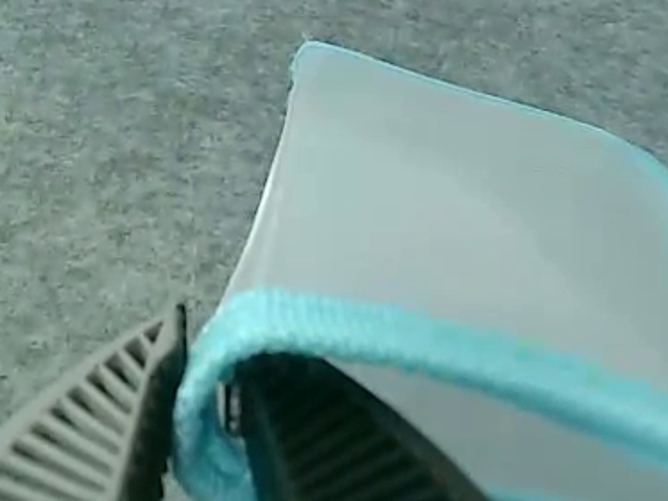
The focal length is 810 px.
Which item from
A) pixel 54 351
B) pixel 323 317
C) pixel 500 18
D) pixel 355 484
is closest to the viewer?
pixel 355 484

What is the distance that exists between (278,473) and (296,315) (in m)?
0.024

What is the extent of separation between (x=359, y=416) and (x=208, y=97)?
7.55 inches

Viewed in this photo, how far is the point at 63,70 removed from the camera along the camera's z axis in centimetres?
27.5

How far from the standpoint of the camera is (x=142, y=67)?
282 millimetres

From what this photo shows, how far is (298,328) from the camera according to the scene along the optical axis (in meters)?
0.113

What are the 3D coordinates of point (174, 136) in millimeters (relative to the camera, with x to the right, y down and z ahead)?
(-53, -38, 265)

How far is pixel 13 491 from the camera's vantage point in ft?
0.290

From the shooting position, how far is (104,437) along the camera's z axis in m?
0.098

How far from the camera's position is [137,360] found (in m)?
0.117

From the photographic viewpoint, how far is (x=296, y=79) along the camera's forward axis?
284 mm

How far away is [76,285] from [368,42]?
151mm

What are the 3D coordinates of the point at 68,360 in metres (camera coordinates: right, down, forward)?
(-0.071, 0.030, 0.215)

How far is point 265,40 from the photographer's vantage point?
30.0cm

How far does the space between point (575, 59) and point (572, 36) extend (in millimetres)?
14

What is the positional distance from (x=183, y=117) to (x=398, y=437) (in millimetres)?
192

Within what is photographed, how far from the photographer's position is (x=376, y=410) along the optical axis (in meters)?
0.108

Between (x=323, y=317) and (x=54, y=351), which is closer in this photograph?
(x=323, y=317)

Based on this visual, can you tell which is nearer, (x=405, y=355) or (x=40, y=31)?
(x=405, y=355)

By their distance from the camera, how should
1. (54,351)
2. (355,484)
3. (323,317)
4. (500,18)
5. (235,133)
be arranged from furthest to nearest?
(500,18)
(235,133)
(54,351)
(323,317)
(355,484)

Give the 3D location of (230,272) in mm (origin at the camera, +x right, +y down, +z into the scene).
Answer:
(-31, 7, 238)

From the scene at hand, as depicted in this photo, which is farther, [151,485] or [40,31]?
[40,31]

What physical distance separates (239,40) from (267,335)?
208mm
